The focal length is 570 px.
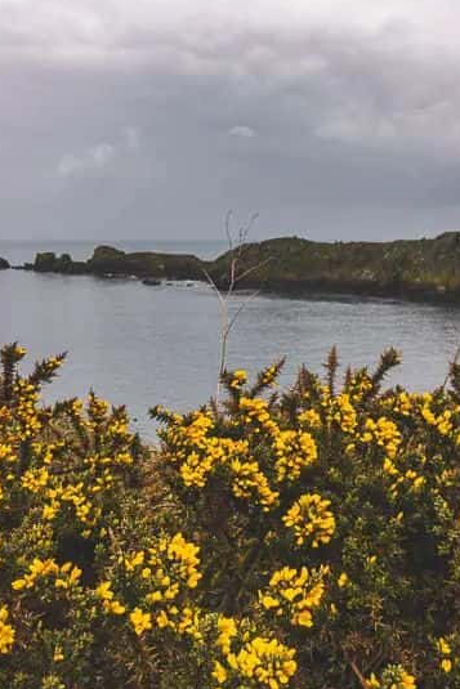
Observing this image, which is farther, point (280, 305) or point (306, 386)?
point (280, 305)

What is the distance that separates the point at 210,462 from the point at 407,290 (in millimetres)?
42679

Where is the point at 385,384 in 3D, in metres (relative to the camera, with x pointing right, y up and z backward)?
(5.84, -1.47, -21.64)

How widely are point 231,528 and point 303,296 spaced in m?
42.7

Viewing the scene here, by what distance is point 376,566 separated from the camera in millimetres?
2694

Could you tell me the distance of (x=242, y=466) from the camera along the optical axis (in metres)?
3.01

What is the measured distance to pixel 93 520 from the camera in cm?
291

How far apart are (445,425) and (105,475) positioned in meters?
2.07

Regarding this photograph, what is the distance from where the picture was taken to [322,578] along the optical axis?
8.55 ft

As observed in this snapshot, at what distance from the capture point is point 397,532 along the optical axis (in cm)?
293

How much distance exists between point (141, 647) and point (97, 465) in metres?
1.39

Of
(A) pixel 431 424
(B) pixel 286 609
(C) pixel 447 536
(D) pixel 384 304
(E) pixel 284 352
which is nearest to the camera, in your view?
(B) pixel 286 609

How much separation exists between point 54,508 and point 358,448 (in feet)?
6.25

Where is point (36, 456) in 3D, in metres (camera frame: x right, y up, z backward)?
(-1.21, -0.69, -3.66)

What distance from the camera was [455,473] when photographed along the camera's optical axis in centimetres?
324

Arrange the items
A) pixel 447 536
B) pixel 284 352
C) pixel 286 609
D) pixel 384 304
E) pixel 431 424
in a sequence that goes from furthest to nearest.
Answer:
pixel 384 304 > pixel 284 352 > pixel 431 424 > pixel 447 536 > pixel 286 609

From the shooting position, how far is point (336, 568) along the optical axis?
111 inches

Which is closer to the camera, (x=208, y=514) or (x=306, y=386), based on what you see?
(x=208, y=514)

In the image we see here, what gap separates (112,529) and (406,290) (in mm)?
43019

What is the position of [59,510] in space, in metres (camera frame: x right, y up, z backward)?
(-0.83, -0.81, -2.89)

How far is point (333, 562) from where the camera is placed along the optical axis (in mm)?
2860

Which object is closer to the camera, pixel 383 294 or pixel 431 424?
pixel 431 424

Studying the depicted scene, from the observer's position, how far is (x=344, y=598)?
8.73ft
